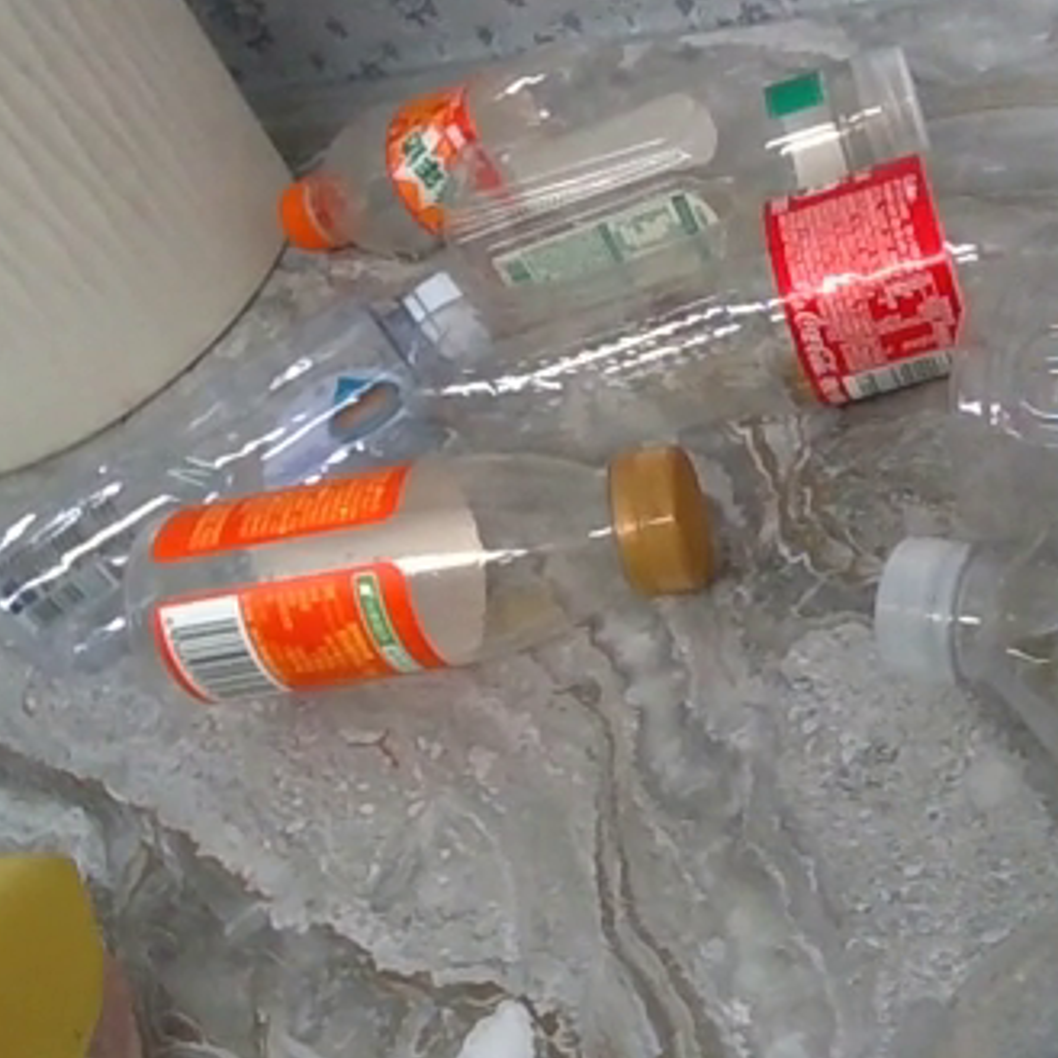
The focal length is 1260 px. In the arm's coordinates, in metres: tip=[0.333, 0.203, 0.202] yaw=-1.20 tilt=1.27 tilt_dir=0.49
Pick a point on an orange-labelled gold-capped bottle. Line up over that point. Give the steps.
Orange-labelled gold-capped bottle: at (358, 574)
Spot straight below the gripper: below the picture
Offset right in the picture ≈ -0.141 m
Offset up in the picture ≈ 0.167 m
Picture right, in the arm's axes = (cos(yaw), sin(yaw)) = (cos(-1.20), sin(-1.20)) = (0.362, -0.932)
Picture up, in the arm's axes = (-sin(yaw), cos(yaw)) = (0.932, 0.362)
Move = offset right · picture right + offset up · picture up = -0.141 · (0.362, -0.932) + 0.167 · (0.932, 0.362) = (0.105, 0.192) m
New position = tip + move = (0.333, 0.203) + (0.105, 0.192) = (0.438, 0.395) m
Distance to move = √(0.105² + 0.192²) = 0.219 m
Lined up before moving (within 0.02 m)? 0.219 ≥ 0.02, so no
